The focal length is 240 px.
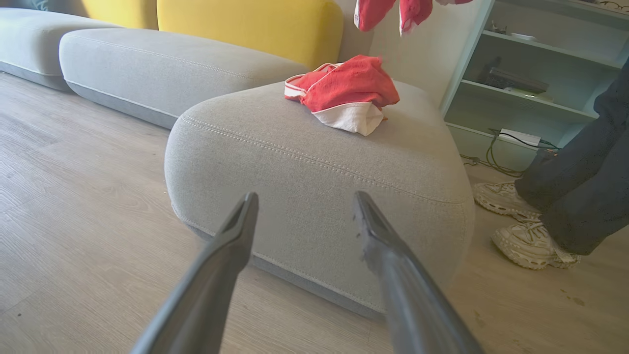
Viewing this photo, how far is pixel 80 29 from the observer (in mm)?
1165

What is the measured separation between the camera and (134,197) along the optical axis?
0.705 m

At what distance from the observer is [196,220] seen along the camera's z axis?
0.494m

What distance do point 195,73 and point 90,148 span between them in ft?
1.598

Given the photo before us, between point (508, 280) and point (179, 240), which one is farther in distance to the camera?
point (508, 280)

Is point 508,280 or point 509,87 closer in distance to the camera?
point 508,280

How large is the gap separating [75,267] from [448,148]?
81.4cm

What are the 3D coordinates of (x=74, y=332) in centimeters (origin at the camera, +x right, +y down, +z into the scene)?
(-41.9, 28.5, 39.8)

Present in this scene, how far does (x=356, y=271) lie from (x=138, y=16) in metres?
1.936

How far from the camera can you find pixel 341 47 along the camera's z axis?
1.340 metres

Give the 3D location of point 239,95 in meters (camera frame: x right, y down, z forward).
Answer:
(-0.155, -0.161, 0.509)

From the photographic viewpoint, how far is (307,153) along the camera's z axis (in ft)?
1.239

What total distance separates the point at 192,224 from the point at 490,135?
1.607 m

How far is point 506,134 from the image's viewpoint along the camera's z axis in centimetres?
139.5

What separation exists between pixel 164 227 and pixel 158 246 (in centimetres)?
6.4

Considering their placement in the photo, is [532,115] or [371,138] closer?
[371,138]

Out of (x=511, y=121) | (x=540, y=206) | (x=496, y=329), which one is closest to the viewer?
(x=496, y=329)

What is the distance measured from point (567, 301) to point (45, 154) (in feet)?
5.647

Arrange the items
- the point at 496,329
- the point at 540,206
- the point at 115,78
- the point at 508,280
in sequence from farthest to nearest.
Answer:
the point at 115,78
the point at 540,206
the point at 508,280
the point at 496,329

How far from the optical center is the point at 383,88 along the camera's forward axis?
1.313 feet

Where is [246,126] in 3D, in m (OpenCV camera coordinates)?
(-0.114, -0.077, 0.415)

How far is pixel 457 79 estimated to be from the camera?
134.9 centimetres

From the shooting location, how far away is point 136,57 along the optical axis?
930mm
